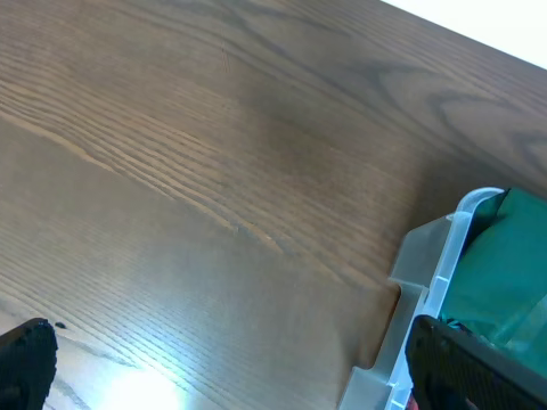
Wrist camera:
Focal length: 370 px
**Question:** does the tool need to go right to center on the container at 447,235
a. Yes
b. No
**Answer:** a

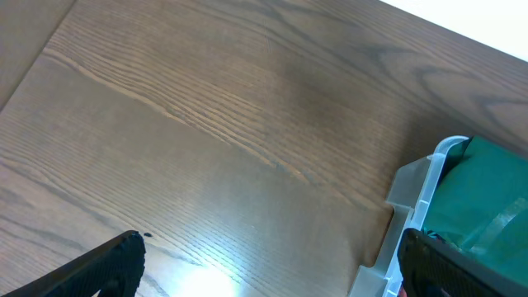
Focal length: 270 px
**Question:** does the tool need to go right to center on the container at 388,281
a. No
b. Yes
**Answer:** b

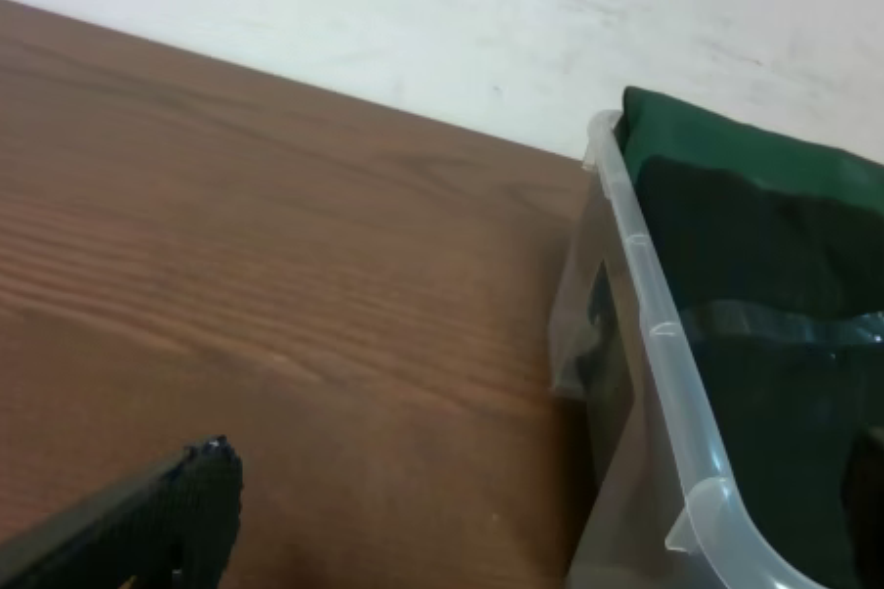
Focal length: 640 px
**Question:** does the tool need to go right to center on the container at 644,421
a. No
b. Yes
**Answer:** b

